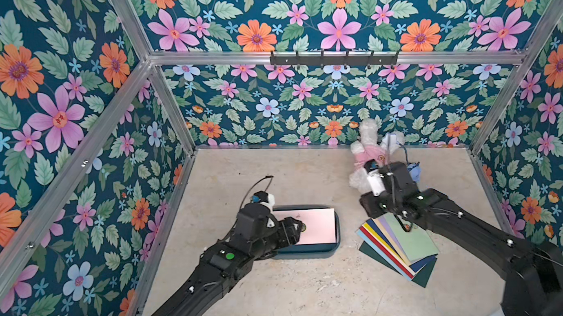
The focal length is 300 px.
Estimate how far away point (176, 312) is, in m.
0.470
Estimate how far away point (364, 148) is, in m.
1.078
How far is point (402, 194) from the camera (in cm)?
66.6
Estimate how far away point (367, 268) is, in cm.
91.2
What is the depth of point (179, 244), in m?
0.961
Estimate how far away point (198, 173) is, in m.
1.159
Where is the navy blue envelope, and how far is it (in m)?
(415, 266), 0.895 m
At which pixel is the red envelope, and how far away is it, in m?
(364, 230), 0.979 m
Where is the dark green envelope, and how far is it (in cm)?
(422, 279), 88.7 cm
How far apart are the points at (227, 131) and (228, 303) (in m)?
0.654
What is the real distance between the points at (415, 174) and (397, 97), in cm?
29.2
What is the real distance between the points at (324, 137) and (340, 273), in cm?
55.9
